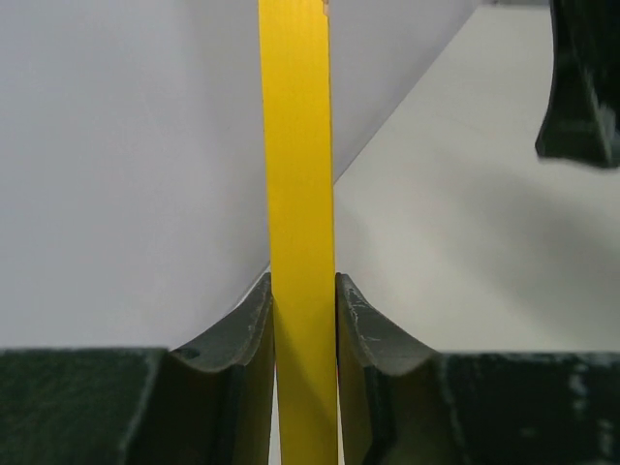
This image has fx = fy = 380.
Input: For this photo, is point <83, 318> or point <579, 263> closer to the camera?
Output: point <579, 263>
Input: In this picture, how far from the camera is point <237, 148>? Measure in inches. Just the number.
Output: 24
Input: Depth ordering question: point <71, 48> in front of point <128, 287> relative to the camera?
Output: yes
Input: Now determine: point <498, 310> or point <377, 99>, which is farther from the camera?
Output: point <377, 99>
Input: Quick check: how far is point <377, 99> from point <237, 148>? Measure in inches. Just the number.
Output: 11
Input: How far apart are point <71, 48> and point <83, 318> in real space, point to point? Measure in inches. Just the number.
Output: 16
